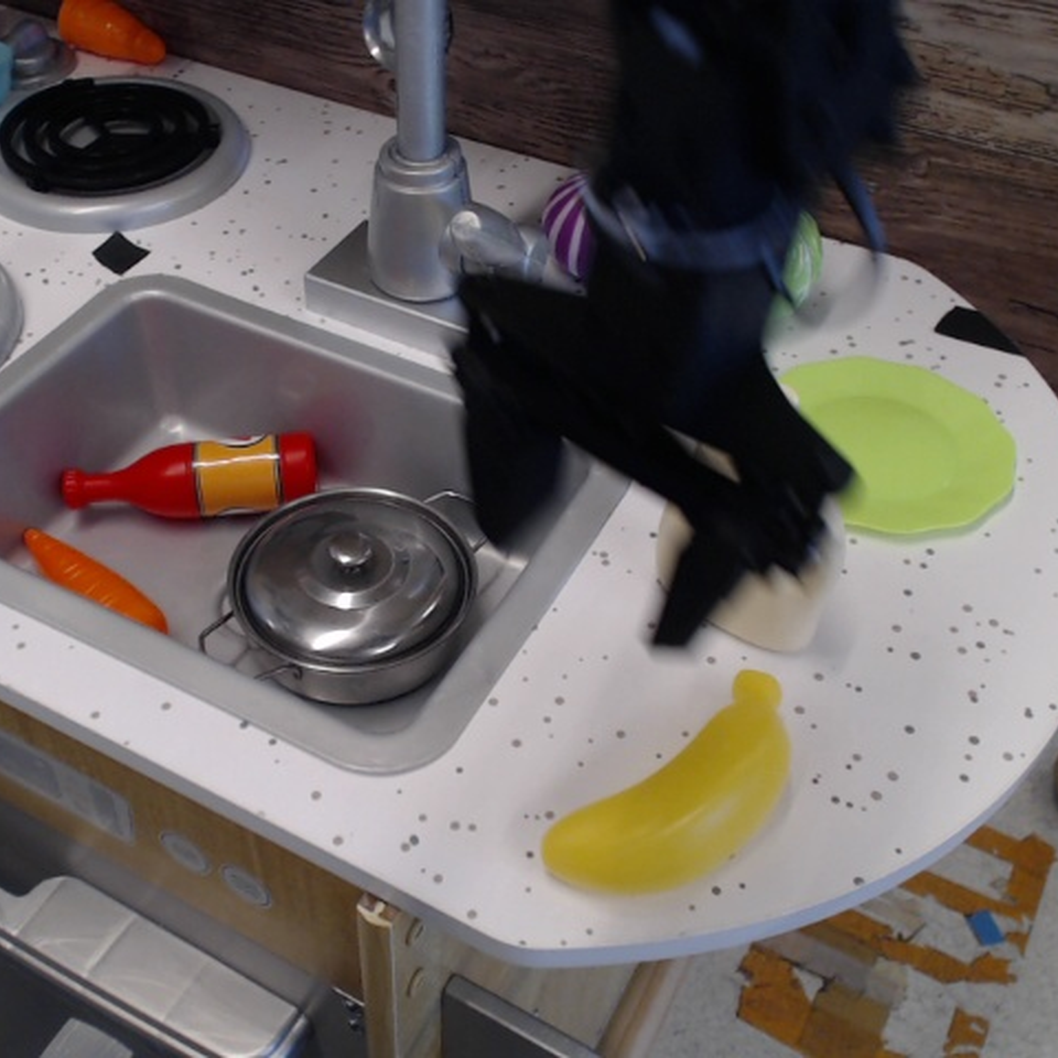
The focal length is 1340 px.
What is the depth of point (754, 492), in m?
0.294
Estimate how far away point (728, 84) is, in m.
0.235
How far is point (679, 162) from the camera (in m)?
0.249
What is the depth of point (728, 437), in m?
0.290
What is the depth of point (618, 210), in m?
0.266
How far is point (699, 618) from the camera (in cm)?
31.7
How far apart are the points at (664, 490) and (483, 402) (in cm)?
4.8
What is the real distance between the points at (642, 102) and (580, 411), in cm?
8.7
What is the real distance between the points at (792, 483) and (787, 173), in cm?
6.9
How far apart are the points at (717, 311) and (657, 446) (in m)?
0.045
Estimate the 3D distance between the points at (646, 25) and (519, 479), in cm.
12.6
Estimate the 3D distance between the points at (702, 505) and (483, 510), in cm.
6.6
